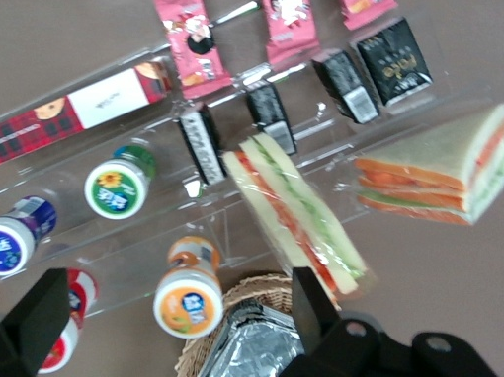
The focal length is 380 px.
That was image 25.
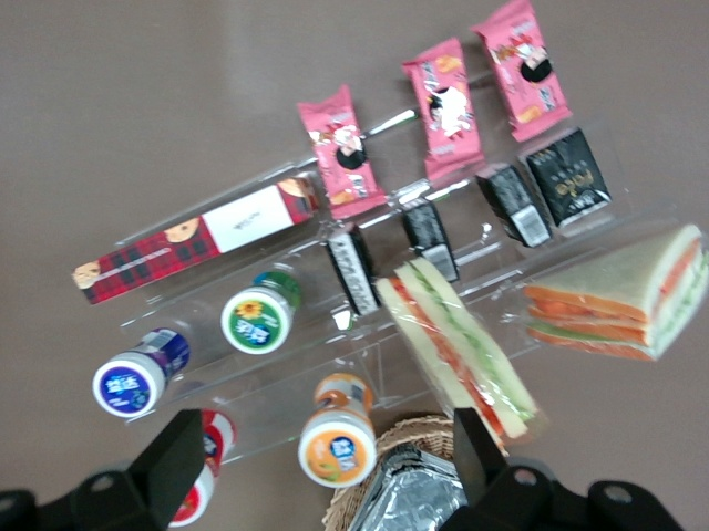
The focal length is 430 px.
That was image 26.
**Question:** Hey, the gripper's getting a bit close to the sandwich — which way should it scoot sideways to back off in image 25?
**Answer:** Left.

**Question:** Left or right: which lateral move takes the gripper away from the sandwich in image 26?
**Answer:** Left.

